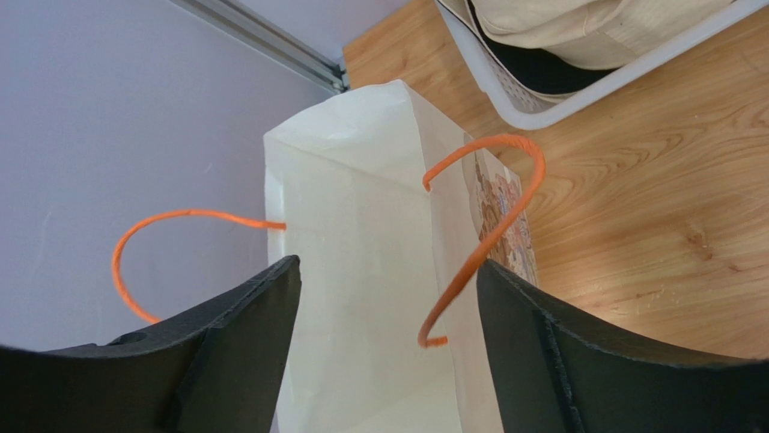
closest to end effector among the white paper bag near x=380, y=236 and the white basket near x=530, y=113 ... white paper bag
